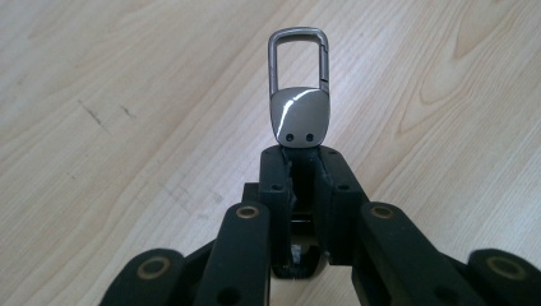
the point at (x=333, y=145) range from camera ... 19 centimeters
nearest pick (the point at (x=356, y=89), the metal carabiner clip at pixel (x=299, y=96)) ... the metal carabiner clip at pixel (x=299, y=96)
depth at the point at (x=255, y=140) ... 20 centimeters
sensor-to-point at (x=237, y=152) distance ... 20 centimeters
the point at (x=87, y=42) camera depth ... 23 centimeters
